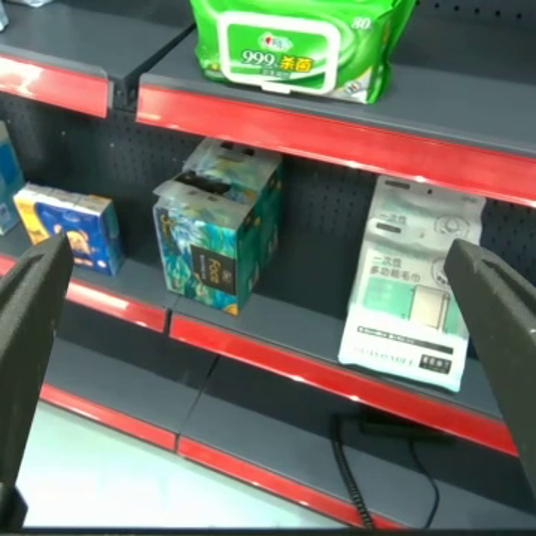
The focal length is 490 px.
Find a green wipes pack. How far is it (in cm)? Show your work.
Position in the image: (310, 46)
Edges: (197, 51), (390, 51)
Span in pixels = 390 − 197 = 193 px
Real span ≈ 18.1 cm
Distance = focal length × real span ÷ span in pixels = 490 × 18.1 ÷ 193 = 46.0 cm
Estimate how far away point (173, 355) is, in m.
1.092
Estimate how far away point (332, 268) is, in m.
0.828
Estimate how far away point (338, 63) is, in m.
0.438
